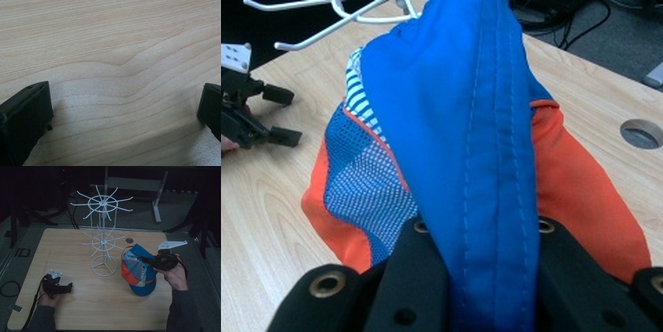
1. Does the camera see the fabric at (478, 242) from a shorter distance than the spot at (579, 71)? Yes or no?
Yes
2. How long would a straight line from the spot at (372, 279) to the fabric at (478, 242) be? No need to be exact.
About 3 cm
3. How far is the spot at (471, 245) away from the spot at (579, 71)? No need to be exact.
About 47 cm
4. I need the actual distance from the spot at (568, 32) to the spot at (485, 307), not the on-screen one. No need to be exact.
About 181 cm
